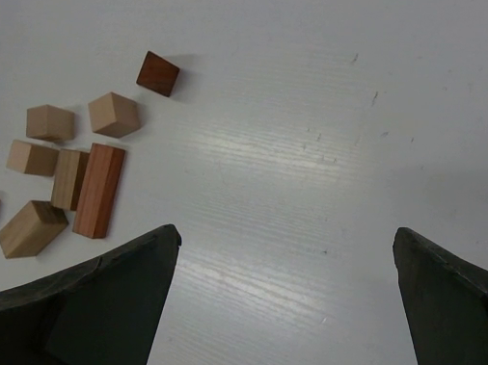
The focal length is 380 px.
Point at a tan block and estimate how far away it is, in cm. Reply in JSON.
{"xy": [36, 225], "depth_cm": 36.0}
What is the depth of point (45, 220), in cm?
36.5
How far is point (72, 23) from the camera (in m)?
0.41
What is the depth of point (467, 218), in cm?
25.6
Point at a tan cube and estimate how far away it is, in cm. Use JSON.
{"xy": [113, 113], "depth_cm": 33.8}
